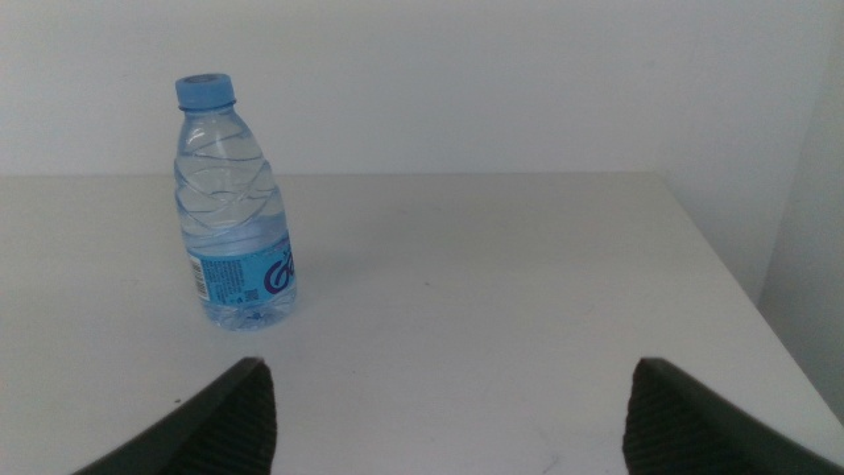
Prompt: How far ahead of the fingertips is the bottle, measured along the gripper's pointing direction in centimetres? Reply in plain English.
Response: To be level with the bottle, the gripper must still advance 24.7 cm.

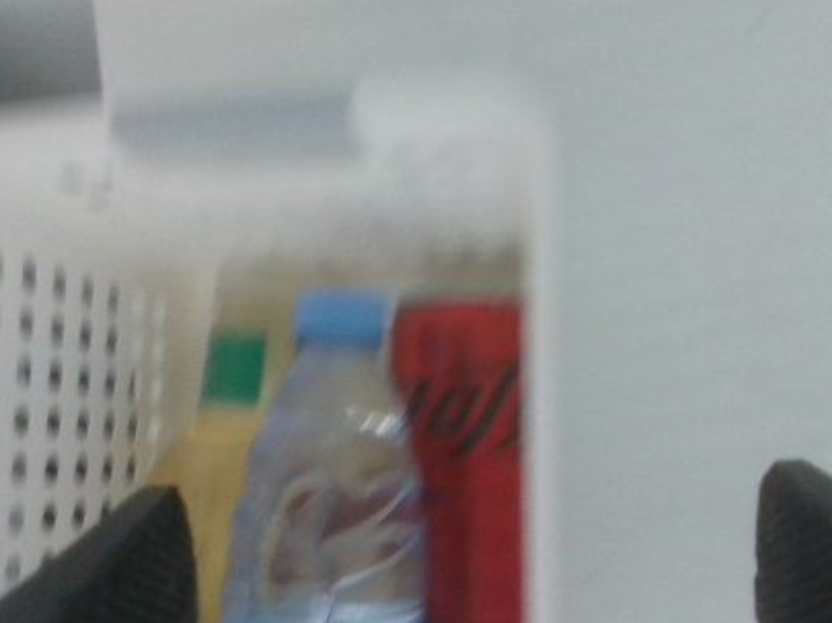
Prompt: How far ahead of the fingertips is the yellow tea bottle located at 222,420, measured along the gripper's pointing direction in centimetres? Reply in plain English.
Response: To be level with the yellow tea bottle located at 222,420, the gripper must still advance 20.8 cm.

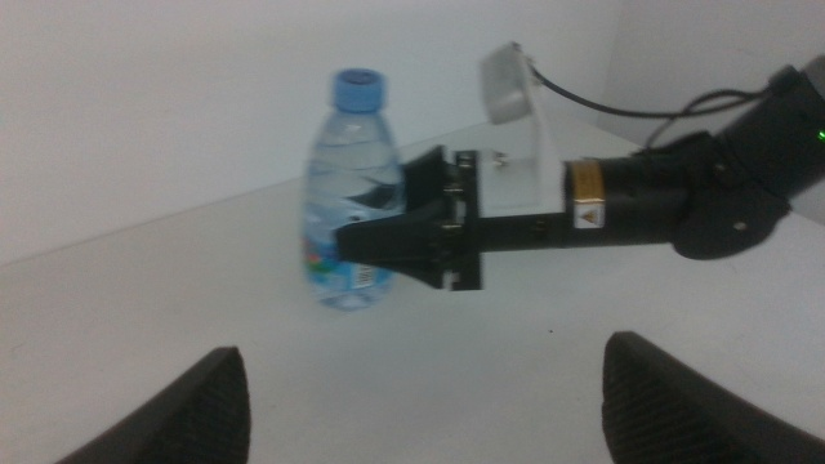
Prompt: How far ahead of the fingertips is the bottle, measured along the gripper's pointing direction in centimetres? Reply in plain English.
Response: To be level with the bottle, the gripper must still advance 23.1 cm.

